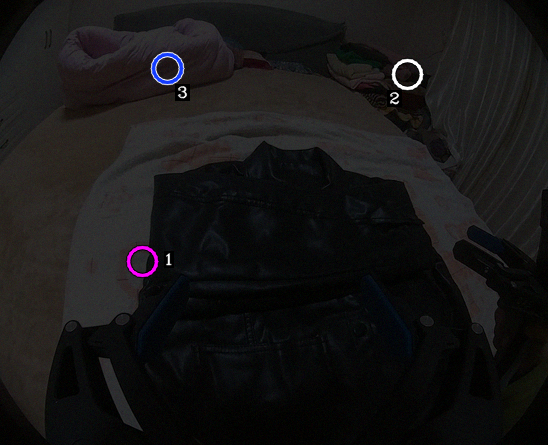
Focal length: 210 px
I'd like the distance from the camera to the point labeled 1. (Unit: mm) 218
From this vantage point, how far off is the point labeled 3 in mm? 579
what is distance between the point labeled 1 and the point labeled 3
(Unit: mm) 763
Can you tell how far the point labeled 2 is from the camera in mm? 1187
